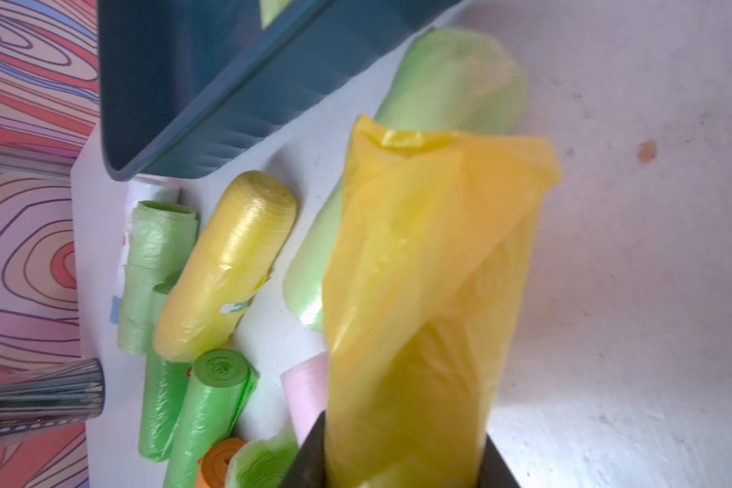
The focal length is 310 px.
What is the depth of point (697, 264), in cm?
11.4
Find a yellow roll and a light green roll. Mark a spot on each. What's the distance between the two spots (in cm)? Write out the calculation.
Yellow roll: pixel (251, 223), depth ≈ 20.9 cm
Light green roll: pixel (260, 463), depth ≈ 20.1 cm
Difference across the image ≈ 14.5 cm
Depth difference = 20.9 - 20.1 = 0.8 cm
Straight-line distance = √(difference across the image² + depth difference²) = √(14.5² + 0.8²) = 14.5 cm
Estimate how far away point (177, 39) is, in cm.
33.4
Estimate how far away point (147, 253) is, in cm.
29.1
